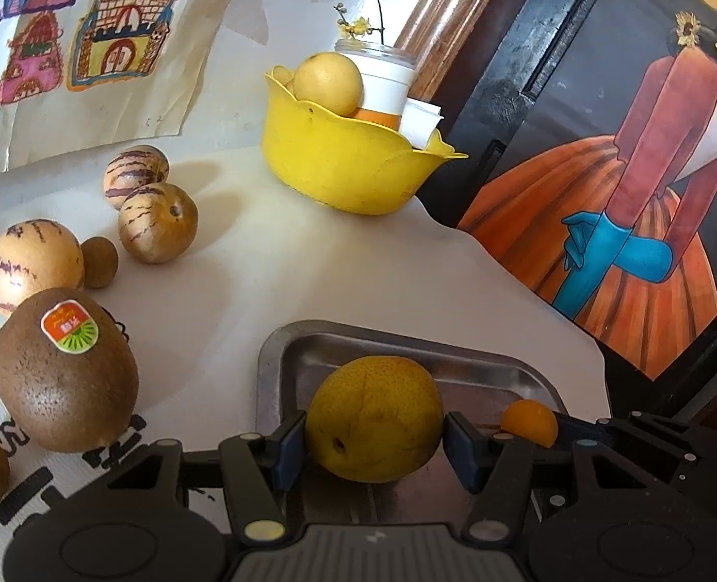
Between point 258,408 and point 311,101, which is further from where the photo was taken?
point 311,101

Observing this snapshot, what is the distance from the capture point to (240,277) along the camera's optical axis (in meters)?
0.231

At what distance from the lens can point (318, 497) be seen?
139 millimetres

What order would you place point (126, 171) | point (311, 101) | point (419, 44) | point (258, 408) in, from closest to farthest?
point (258, 408), point (126, 171), point (311, 101), point (419, 44)

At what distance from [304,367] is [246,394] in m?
0.035

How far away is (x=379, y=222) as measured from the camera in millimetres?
383

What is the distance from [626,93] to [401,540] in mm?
734

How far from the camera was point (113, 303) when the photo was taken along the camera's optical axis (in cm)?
17.1

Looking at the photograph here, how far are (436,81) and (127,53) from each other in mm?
344

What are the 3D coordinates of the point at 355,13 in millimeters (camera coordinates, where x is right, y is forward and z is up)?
(-7, 355, 321)

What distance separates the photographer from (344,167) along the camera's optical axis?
31.0 centimetres

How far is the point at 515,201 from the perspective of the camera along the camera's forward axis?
0.639 m

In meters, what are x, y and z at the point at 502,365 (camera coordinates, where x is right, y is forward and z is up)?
(0.098, 0.244, -0.050)

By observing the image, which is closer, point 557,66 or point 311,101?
point 311,101

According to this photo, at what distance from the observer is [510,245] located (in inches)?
26.63

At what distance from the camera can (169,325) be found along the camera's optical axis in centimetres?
17.8

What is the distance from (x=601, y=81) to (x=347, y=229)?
543 mm

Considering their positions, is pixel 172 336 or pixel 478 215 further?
pixel 478 215

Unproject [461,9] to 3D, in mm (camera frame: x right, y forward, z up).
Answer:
(115, 352, 341)

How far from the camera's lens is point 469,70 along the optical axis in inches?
21.85

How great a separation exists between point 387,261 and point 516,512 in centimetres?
27.6

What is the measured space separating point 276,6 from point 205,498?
1.304 ft

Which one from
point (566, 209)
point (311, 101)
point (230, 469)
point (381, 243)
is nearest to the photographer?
point (230, 469)
